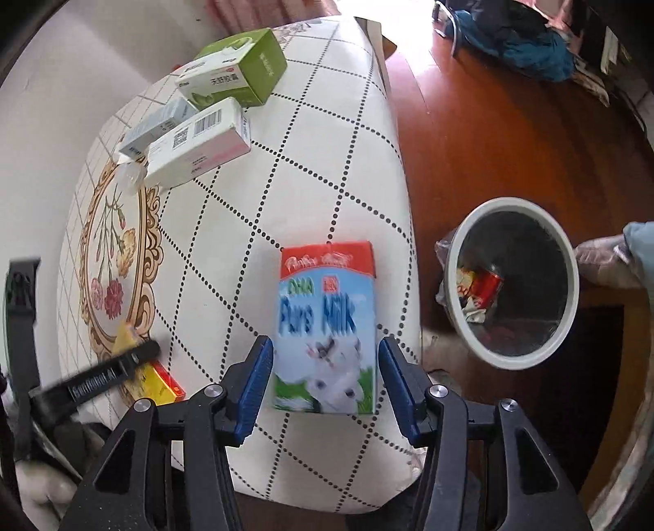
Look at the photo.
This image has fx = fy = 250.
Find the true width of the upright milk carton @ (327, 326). 45 mm
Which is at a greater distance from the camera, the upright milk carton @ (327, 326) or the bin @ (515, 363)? the bin
